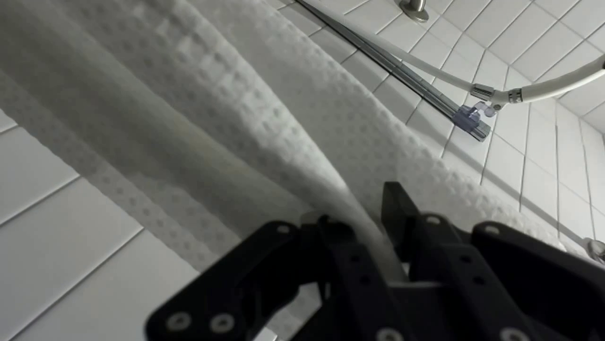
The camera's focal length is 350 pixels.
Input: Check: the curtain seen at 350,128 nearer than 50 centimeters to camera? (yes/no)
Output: Yes.
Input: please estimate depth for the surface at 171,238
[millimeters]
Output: 157 millimeters.
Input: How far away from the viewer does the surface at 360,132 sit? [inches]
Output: 7.5 inches.
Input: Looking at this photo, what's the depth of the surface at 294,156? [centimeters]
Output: 13.6 centimeters.
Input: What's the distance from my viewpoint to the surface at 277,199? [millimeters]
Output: 147 millimeters.
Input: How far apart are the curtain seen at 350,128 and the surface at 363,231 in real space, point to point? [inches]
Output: 3.0 inches.
